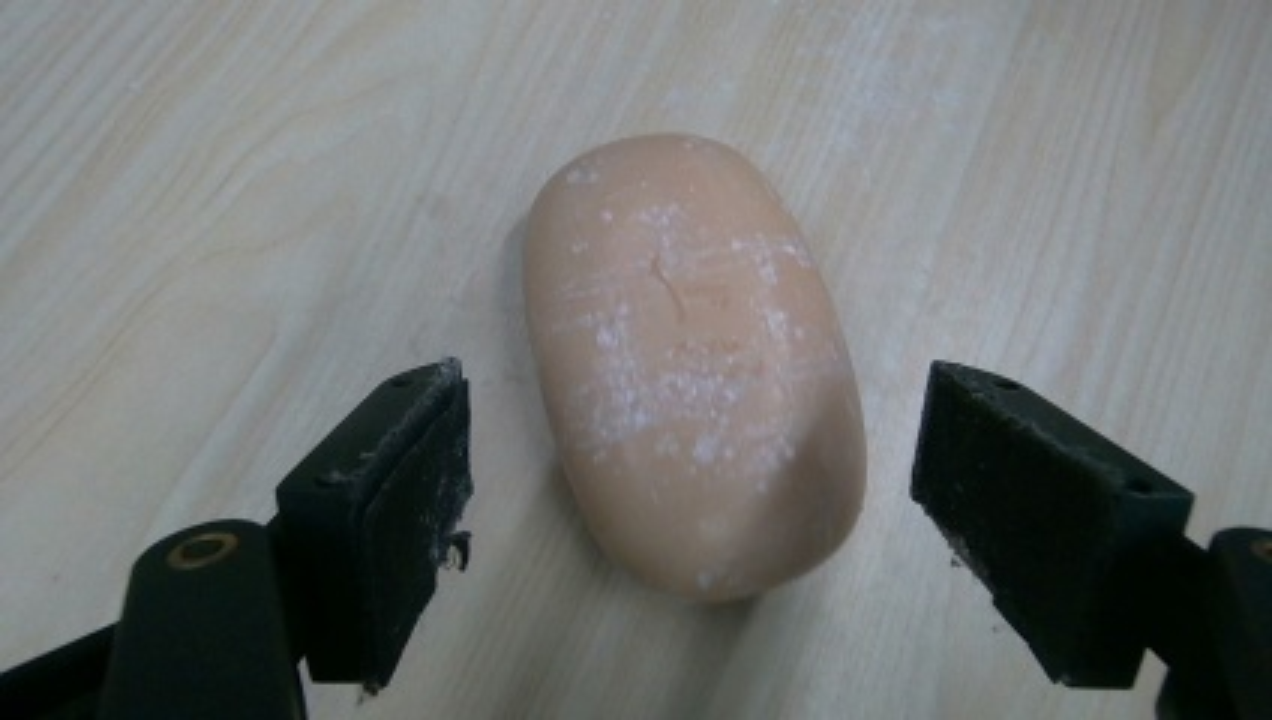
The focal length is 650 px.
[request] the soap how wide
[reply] 5.6 cm.
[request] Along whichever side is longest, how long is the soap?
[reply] 8.8 cm.
